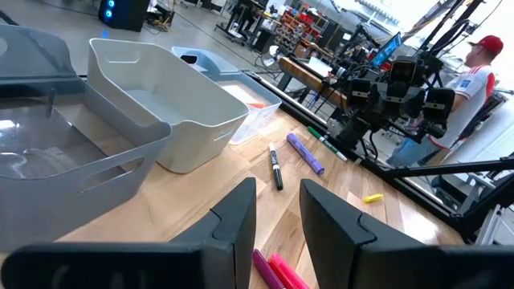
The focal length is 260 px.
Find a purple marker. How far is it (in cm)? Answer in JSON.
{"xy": [293, 140], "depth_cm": 60.4}
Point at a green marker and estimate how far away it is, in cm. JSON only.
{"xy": [313, 132], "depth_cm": 75.7}
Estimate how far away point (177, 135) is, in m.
0.287
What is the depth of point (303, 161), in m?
0.563
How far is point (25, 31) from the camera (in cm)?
25.9
